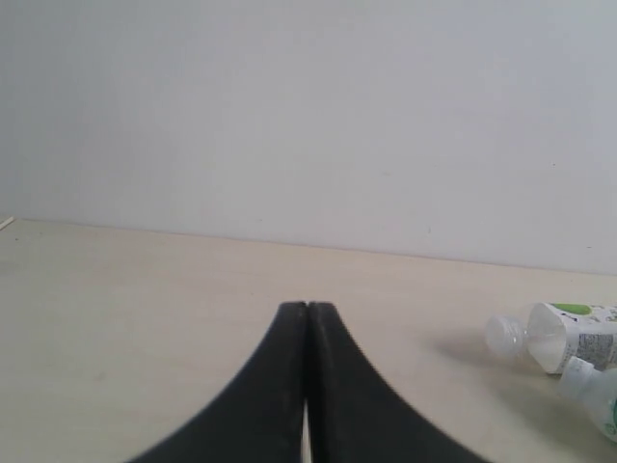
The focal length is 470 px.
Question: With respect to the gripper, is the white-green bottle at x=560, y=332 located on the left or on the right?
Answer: right

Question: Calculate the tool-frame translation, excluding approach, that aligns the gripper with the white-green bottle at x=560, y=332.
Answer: 25.0 cm right; 20.8 cm down

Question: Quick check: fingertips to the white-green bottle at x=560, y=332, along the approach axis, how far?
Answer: 30.2 cm

